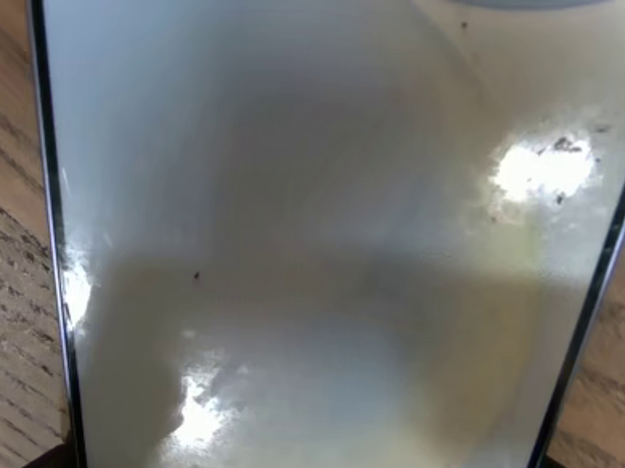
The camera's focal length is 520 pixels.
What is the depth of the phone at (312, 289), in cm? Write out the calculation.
True size ≈ 8.4 cm
Endpoints: (58, 289), (603, 289)
Apparent size = 603 - 58 = 545 px
Distance from the camera = focal length × true size / apparent size = 520 × 8.4 / 545 = 8.0 cm
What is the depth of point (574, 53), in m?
0.067
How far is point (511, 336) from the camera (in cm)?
8.1
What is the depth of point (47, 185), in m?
0.076
